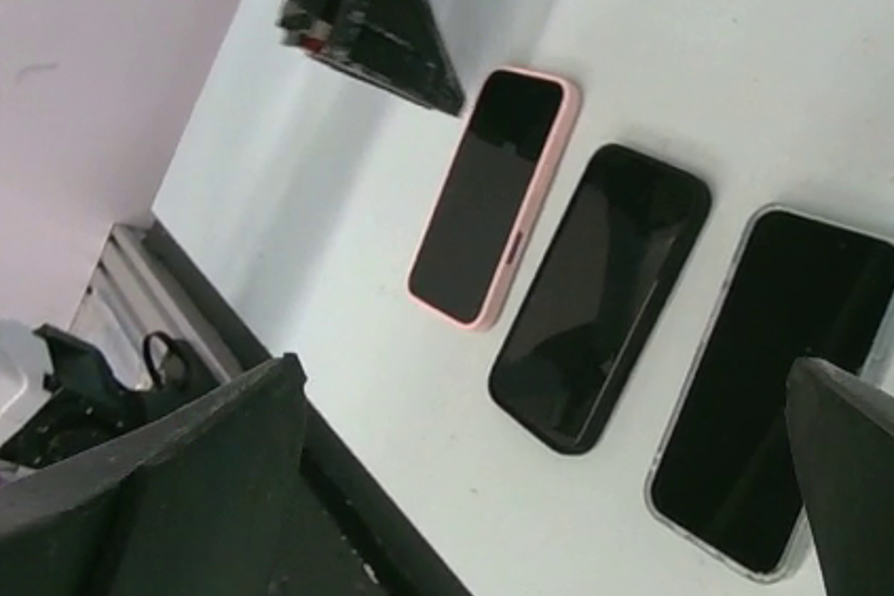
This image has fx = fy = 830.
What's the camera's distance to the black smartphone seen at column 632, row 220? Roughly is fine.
16 in

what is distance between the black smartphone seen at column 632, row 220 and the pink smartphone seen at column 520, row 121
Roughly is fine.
4 in

